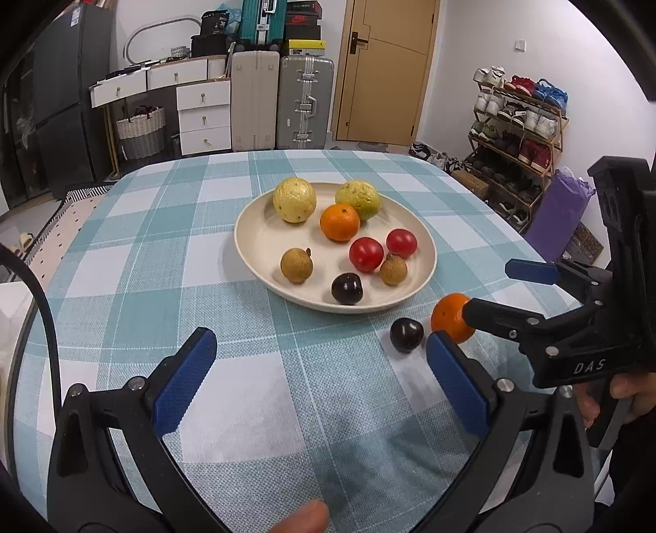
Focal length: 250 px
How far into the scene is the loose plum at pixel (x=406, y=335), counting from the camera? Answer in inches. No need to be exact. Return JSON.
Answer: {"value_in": 8}
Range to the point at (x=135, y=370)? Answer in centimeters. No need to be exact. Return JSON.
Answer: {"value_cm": 15}
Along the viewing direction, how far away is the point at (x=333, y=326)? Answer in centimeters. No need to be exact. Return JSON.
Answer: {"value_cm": 22}
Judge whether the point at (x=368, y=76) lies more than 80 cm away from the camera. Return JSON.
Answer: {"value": true}
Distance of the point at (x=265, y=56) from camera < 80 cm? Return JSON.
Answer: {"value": false}
